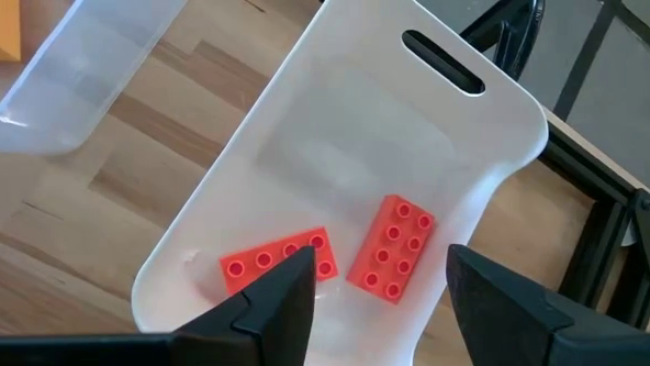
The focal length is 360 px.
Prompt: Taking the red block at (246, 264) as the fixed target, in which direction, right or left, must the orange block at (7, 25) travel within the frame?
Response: right

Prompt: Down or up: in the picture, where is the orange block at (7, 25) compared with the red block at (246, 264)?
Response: up

